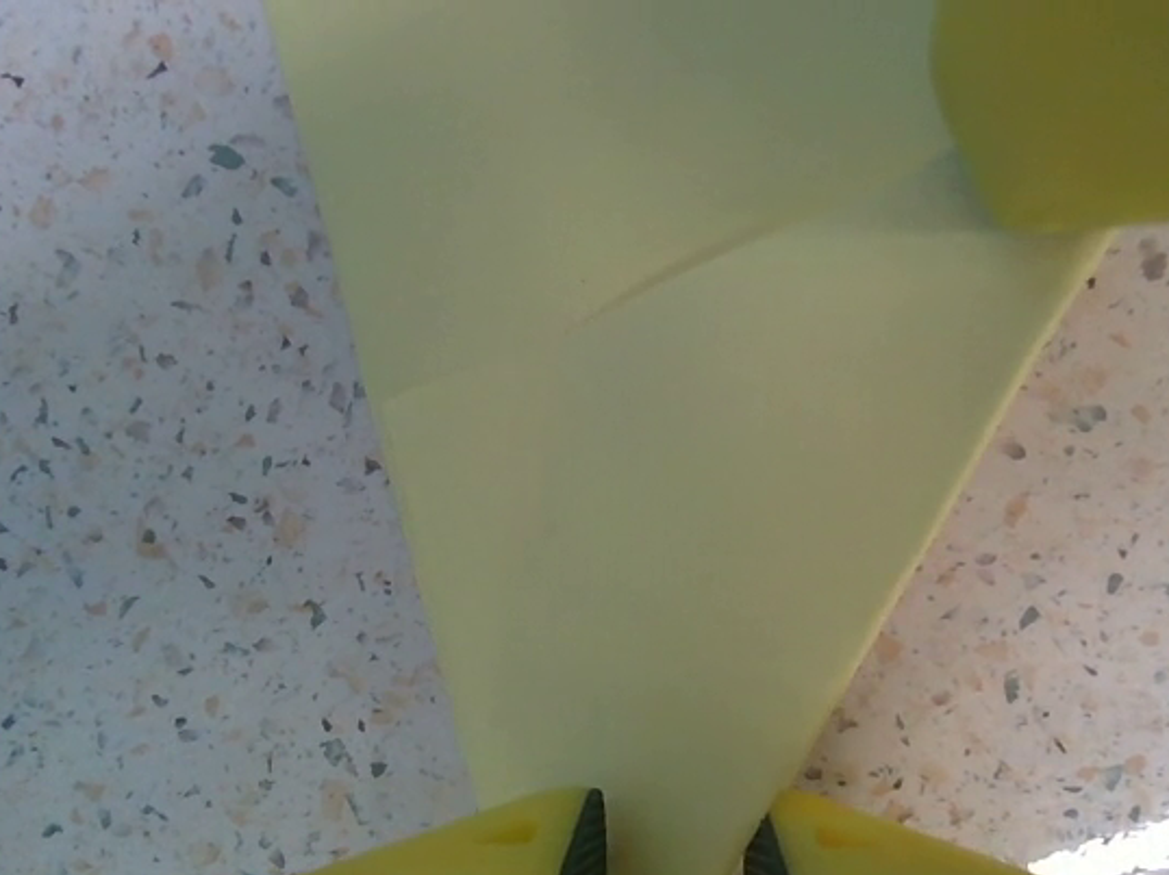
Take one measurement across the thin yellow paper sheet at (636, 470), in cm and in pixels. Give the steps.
True span ≈ 7.5 cm
Opposite edges: (407, 530), (1019, 372)
Span in the image = √((1019 - 407)² + (530 - 372)²) = 632 px
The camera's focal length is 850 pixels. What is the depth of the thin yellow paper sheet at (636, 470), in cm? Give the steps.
Distance = focal length × true span / span in the image = 850 × 7.5 / 632 = 10.1 cm
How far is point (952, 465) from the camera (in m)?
0.096
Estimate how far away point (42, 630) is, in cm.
11.4
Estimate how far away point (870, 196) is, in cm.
9.4
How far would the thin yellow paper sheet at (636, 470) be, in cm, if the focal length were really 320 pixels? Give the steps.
Distance = focal length × true span / span in the image = 320 × 7.5 / 632 = 3.8 cm
